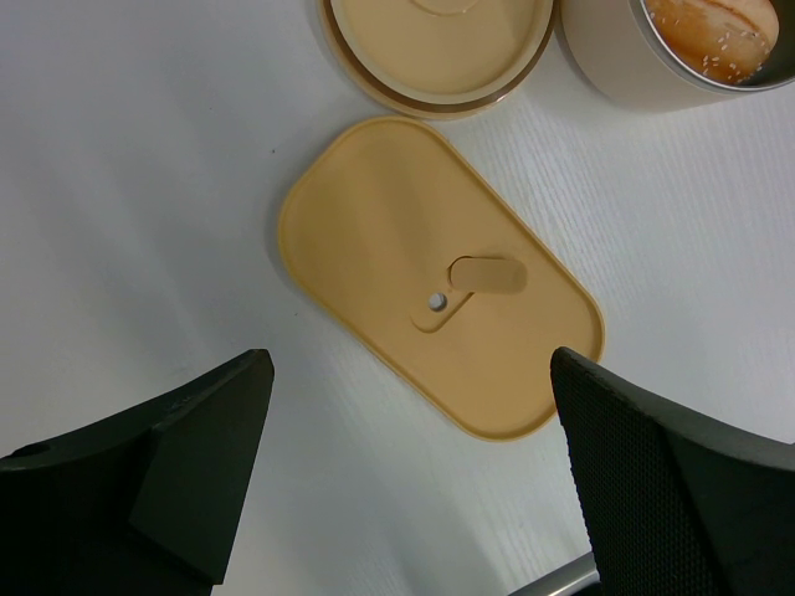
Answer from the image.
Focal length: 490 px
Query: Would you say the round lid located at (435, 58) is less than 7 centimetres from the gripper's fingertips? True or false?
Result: False.
